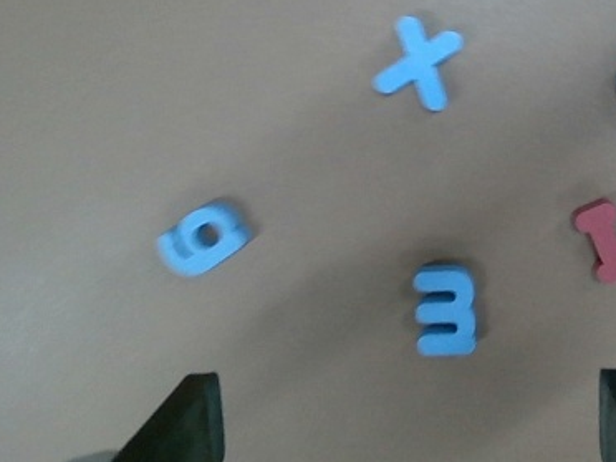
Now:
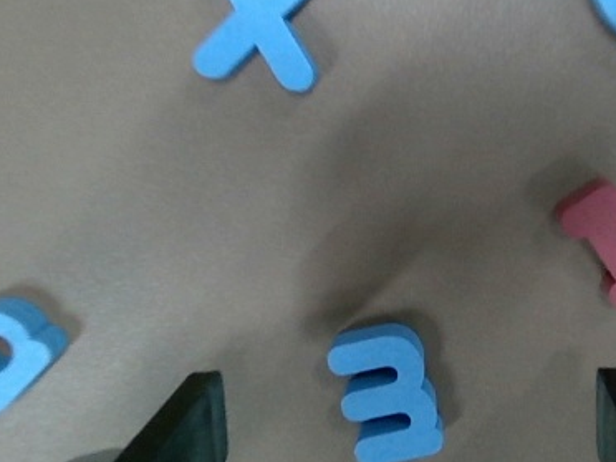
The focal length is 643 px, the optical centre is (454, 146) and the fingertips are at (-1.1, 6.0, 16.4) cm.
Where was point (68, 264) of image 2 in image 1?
[264, 188]
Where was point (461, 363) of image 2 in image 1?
[495, 299]
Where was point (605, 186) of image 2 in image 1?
[607, 203]
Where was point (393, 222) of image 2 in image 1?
[470, 200]
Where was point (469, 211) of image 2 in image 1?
[520, 202]
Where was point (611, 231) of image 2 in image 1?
[606, 232]
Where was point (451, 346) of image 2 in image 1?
[491, 287]
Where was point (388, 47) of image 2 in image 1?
[491, 93]
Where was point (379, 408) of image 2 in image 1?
[439, 317]
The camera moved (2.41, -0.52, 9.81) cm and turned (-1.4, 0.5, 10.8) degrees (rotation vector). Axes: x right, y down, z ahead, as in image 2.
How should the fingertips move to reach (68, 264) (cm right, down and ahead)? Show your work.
Same point in image 1: (264, 188)
Lens distortion: small
With the camera's turn undone = (264, 188) rotated by (1.4, -0.5, -10.8) degrees = (268, 208)
Disparity in x = 268 - 68 = 200 px
Pixels from centre = 268 - 454 = -186 px
Depth = (focal length * move right - pixels from centre * move ahead) / disparity = (643 * 2.41 - (-186) * 9.81) / 200 = (1549.63 - (-1824.66)) / 200 = 3374.29 / 200 = 16.9 cm
Right of the camera = (x - centre x) * depth / focal length = (68 - 454) * 16.9 / 643 = -10.1 cm
Down from the camera = (y - centre y) * depth / focal length = (264 - 146) * 16.9 / 643 = 3.1 cm
Offset = (right, down, depth) - fingertips = (-10.1, 3.1, 16.9) - (-1.1, 6.0, 16.4) = (-9.0, -2.9, 0.5) cm
Between the fingers? no
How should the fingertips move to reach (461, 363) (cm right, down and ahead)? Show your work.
Same point in image 1: (495, 299)
Lens distortion: small
With the camera's turn undone = (495, 299) rotated by (1.4, -0.5, -10.8) degrees = (515, 273)
Disparity in y = 273 - 363 = -90 px
Pixels from centre = 273 - 146 = 127 px
Depth = (focal length * move down - pixels from centre * move ahead) / disparity = (643 * (-0.52) - 127 * 9.81) / (-90) = (-334.36 - 1245.87) / (-90) = -1580.23 / (-90) = 17.6 cm
Right of the camera = (x - centre x) * depth / focal length = (461 - 454) * 17.6 / 643 = 0.2 cm
Down from the camera = (y - centre y) * depth / focal length = (363 - 146) * 17.6 / 643 = 5.9 cm
Offset = (right, down, depth) - fingertips = (0.2, 5.9, 17.6) - (-1.1, 6.0, 16.4) = (1.3, -0.1, 1.2) cm
Between the fingers? maybe
